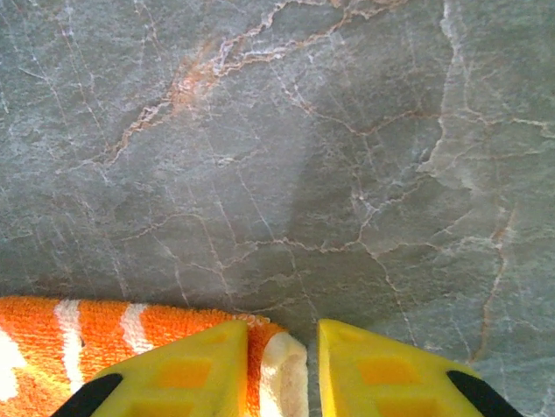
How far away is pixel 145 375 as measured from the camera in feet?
0.212

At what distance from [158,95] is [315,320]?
75 mm

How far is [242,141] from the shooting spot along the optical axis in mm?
89

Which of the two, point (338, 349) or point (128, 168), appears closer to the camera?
point (338, 349)

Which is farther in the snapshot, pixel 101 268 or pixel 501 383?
pixel 101 268

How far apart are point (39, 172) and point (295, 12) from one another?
0.091 m

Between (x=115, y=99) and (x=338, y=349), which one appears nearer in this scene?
(x=338, y=349)

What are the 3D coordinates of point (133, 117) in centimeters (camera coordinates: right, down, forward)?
(-4.0, -2.5, 9.5)

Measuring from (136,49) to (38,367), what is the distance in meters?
0.102

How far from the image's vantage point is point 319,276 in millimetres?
92

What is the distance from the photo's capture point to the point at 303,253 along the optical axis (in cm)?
9.2

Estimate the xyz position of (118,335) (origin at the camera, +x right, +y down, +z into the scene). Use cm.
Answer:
(-4.7, 3.8, 10.1)

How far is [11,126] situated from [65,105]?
22 millimetres

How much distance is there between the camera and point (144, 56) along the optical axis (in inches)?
3.57

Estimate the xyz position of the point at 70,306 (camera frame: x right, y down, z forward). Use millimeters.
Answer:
(-65, 31, 108)

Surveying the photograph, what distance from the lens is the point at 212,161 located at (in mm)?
93

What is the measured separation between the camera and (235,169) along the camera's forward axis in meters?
0.091

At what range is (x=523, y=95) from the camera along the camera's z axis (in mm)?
72

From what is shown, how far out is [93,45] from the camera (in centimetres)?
9.3
